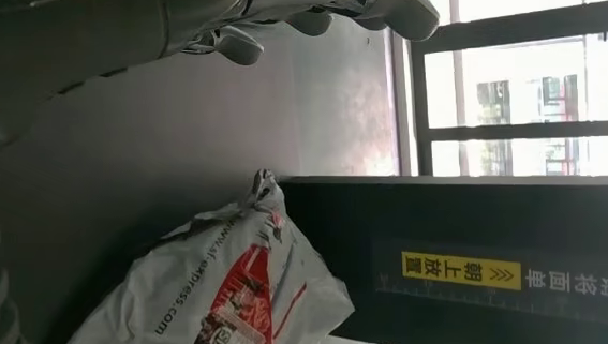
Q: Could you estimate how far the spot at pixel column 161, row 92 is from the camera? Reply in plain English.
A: In this image, the depth of the spot at pixel column 161, row 92 is roughly 36.2 cm.
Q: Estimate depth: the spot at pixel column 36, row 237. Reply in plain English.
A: The range from the camera to the spot at pixel column 36, row 237 is 27.4 cm.
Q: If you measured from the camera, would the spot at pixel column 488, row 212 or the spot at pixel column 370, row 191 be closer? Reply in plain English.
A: Of the spot at pixel column 488, row 212 and the spot at pixel column 370, row 191, nearest the camera position is the spot at pixel column 488, row 212.
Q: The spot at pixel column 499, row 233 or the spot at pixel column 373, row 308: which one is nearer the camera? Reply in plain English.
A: The spot at pixel column 499, row 233 and the spot at pixel column 373, row 308 differ in depth, and the closer of them is the spot at pixel column 499, row 233.
